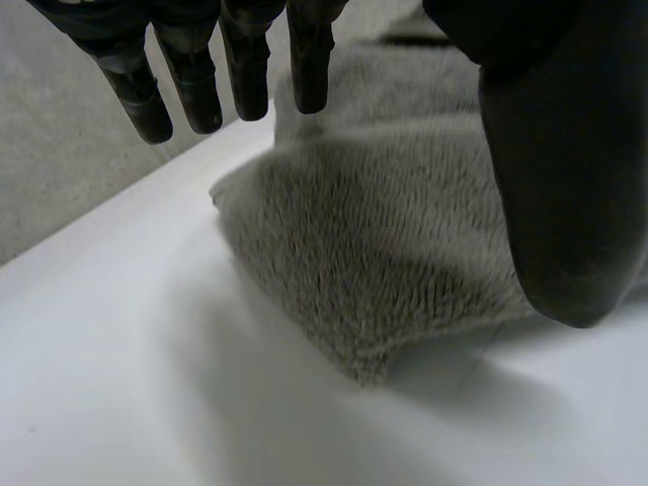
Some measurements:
Query: Estimate depth: the spot at pixel <50, 234>.
(A) 19.9 in (B) 44.4 in (C) 29.7 in
Result: (A)
Query: Please report the distance between the lens and the spot at pixel <61, 122>.
(A) 19.3 in (B) 10.4 in
Result: (A)
Query: Depth reading at the spot at pixel <43, 120>?
(A) 4.9 in (B) 18.9 in (C) 9.6 in (D) 2.5 in
Result: (B)
Query: The spot at pixel <250, 125> or the spot at pixel <11, 152>, farther from camera?
(A) the spot at pixel <11, 152> (B) the spot at pixel <250, 125>
Result: (B)
Query: is the spot at pixel <56, 73> closer than 8 in to the camera
(A) No (B) Yes
Result: (A)
Query: I want to know how far the spot at pixel <36, 126> is from the camera.
(A) 18.8 in (B) 33.5 in
Result: (A)
